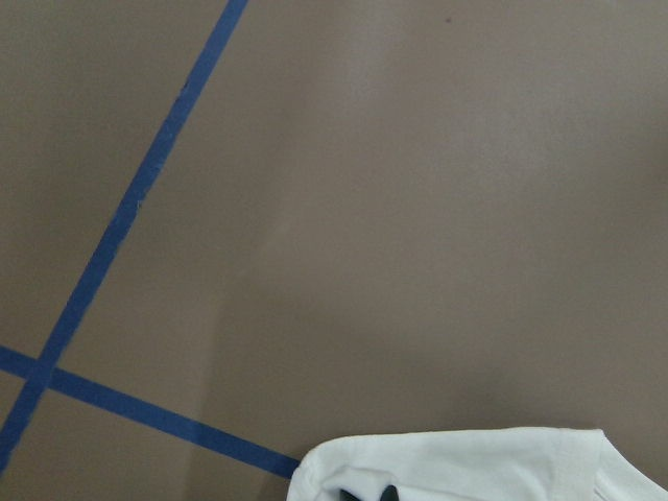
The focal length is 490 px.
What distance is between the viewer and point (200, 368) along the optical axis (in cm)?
24.4

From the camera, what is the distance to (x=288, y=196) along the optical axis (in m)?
0.269

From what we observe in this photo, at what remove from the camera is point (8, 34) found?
25.0cm

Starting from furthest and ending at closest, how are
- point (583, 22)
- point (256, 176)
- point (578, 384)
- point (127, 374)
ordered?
point (583, 22) > point (578, 384) > point (256, 176) > point (127, 374)

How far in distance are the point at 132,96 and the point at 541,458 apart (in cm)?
30.2

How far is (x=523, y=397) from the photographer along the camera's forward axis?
0.921 feet

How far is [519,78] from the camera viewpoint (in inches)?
12.48

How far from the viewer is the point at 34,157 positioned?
243 millimetres

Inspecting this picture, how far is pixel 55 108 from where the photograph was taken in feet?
0.817

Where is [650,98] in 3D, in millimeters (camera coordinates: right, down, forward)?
(223, -109, 340)

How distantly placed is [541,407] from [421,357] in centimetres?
7.9

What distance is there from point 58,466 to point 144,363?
5.8 cm

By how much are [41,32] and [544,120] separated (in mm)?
299

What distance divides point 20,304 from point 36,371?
0.033 meters

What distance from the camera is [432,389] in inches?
10.60

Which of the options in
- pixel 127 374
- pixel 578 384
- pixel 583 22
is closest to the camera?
pixel 127 374

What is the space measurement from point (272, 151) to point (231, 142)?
0.023m

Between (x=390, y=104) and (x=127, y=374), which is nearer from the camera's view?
(x=127, y=374)

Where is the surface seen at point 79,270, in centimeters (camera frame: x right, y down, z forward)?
(-12.5, 0.9, 23.9)

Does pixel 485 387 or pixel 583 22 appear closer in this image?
pixel 485 387

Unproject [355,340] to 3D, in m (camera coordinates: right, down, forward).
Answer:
(0.011, 0.048, 0.264)

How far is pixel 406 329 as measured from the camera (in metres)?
0.272
